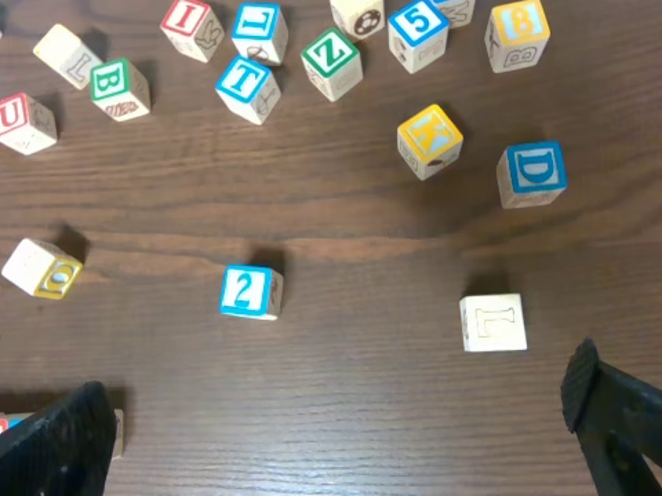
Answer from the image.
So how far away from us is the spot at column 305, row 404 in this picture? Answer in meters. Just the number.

0.281

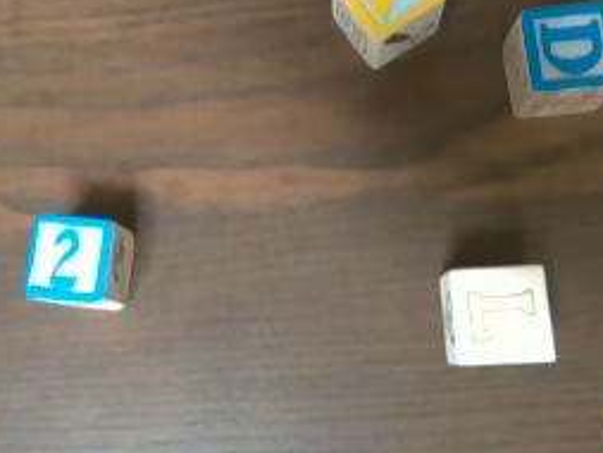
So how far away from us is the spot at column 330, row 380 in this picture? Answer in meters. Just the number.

0.284

